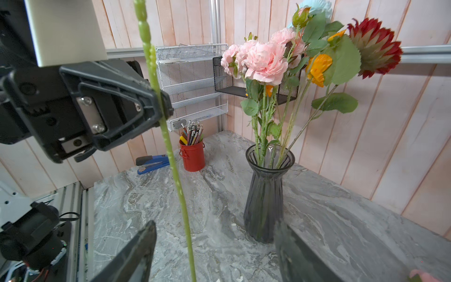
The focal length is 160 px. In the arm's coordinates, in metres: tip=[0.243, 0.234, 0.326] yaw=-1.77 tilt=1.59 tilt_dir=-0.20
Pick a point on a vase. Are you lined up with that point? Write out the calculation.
Vase: pixel (266, 195)
Going straight down, the gripper lands: below the picture
Offset right in the picture ≈ 0.095 m
Offset up in the picture ≈ 0.198 m
Picture right, in the arm's axes = (cos(yaw), sin(yaw)) = (cos(-1.77), sin(-1.77)) = (-0.198, -0.980)
Picture up, in the arm's axes = (-sin(yaw), cos(yaw)) = (0.980, -0.198)
Move = offset right × picture right + offset up × picture up = 0.095 × (-0.198, -0.980) + 0.198 × (0.980, -0.198) = (0.175, -0.132) m
Target = tip + move = (0.243, 0.234) + (0.175, -0.132) = (0.418, 0.102) m
Length of the move = √(0.175² + (-0.132)²) = 0.219 m
Lined up (within 0.02 m)? 0.219 ≥ 0.02, so no
